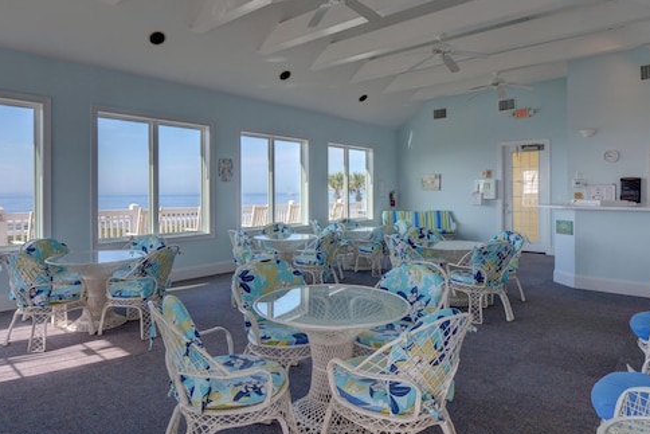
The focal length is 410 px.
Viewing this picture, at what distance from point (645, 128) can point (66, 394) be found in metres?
8.10

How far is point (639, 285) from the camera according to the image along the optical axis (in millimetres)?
5477

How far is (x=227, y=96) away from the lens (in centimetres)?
699

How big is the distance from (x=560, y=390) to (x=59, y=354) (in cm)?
400

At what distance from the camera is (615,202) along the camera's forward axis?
5947 mm

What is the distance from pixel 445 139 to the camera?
10.1 metres

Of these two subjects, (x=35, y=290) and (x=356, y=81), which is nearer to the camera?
(x=35, y=290)

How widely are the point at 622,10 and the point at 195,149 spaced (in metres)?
6.17

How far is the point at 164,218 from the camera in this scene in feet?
21.0

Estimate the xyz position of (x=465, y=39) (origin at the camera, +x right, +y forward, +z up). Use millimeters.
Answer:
(2204, 6427, 2797)

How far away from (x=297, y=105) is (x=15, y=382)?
638 cm

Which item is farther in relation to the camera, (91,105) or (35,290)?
(91,105)

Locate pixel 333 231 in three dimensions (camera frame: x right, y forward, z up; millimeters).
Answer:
(115, 5725, -198)

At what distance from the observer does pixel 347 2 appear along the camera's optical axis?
392cm

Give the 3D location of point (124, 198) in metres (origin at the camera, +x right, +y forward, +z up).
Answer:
(-2.95, 5.96, 0.28)

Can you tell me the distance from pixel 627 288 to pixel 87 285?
6.56 metres

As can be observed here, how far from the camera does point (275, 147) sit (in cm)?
801

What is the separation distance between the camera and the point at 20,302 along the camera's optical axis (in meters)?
3.67

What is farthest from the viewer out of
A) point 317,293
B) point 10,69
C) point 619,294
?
point 619,294

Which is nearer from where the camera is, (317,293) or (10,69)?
(317,293)

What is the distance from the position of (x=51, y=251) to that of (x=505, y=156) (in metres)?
8.72

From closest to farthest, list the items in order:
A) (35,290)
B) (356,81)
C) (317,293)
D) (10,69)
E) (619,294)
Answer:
(317,293)
(35,290)
(10,69)
(619,294)
(356,81)

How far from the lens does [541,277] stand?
21.7 feet
